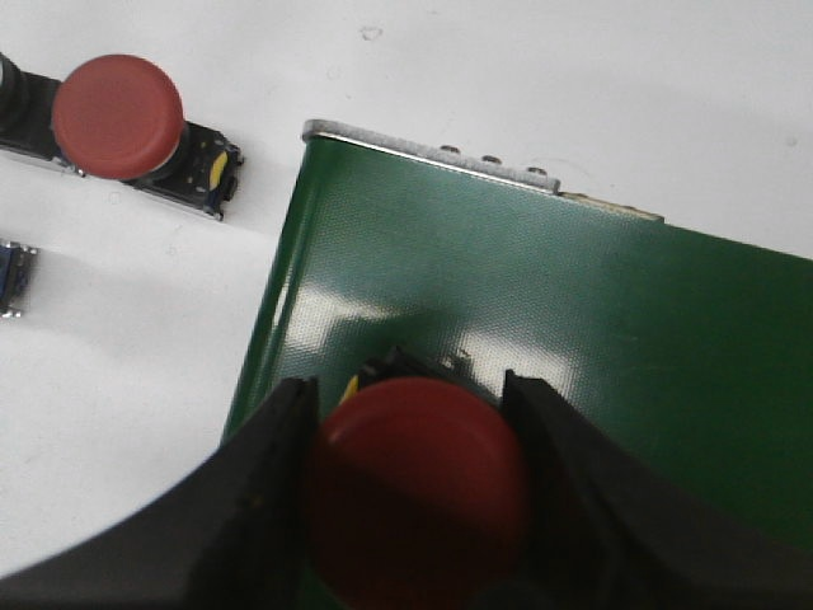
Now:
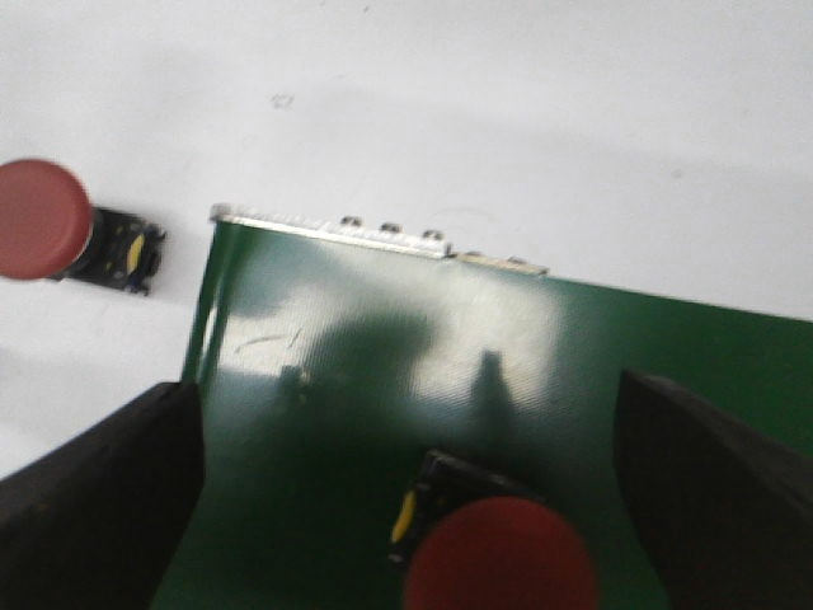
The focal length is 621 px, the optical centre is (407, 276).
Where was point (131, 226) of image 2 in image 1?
[216, 142]
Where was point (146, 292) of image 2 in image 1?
[221, 216]
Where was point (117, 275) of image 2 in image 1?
[199, 189]
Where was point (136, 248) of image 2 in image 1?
[219, 165]
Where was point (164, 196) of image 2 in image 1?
[246, 119]
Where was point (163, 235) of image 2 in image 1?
[241, 161]
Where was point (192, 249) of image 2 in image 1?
[270, 177]
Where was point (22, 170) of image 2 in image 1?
[112, 66]
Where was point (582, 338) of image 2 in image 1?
[696, 296]
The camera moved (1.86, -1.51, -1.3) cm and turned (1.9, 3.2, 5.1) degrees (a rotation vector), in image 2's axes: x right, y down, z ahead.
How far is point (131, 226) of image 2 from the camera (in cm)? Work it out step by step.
In image 1: (216, 142)
Lens distortion: small
With the camera's turn undone = (216, 142) rotated by (-1.9, -3.2, -5.1) degrees = (168, 180)
Parallax in y = 180 - 226 = -46 px
Pixels from centre = 180 - 276 = -96 px
Depth = (focal length · move down - pixels from centre · move ahead) / parallax = (621 · (-1.51) - (-96) · (-1.3)) / (-46) = (-937.71 - 124.8) / (-46) = -1062.51 / (-46) = 23.1 cm
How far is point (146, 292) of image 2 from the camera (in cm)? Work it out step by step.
In image 1: (221, 216)
Lens distortion: small
With the camera's turn undone = (221, 216) rotated by (-1.9, -3.2, -5.1) degrees = (179, 254)
Parallax in y = 254 - 292 = -38 px
Pixels from centre = 254 - 276 = -22 px
Depth = (focal length · move down - pixels from centre · move ahead) / parallax = (621 · (-1.51) - (-22) · (-1.3)) / (-38) = (-937.71 - 28.6) / (-38) = -966.31 / (-38) = 25.4 cm
